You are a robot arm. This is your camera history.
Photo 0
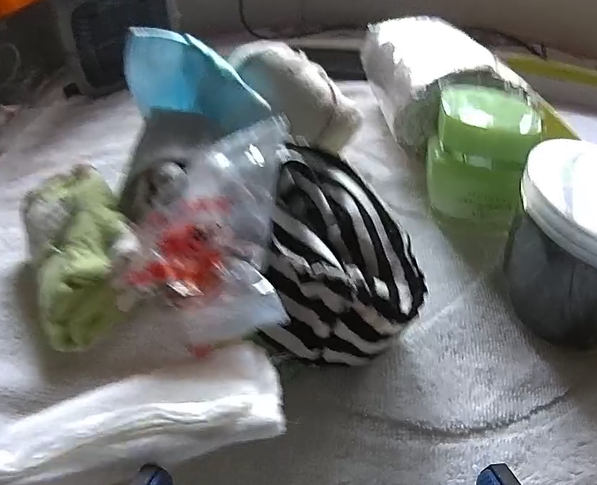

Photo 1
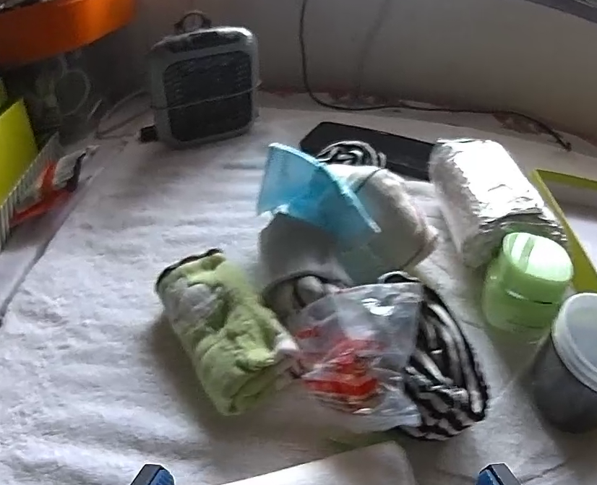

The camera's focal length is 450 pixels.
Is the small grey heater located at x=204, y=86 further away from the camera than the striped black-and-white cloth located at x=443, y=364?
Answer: Yes
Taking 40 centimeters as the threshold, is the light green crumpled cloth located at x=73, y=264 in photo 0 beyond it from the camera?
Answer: No
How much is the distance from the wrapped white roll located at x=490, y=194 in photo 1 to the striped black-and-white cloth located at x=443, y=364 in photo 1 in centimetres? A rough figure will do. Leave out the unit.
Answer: 15
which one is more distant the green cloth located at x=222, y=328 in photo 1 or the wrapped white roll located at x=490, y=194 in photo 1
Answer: wrapped white roll
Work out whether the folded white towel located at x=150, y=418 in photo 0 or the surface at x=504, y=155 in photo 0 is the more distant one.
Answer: surface at x=504, y=155 in photo 0
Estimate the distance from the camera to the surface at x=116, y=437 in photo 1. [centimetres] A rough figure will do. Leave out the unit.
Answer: 22
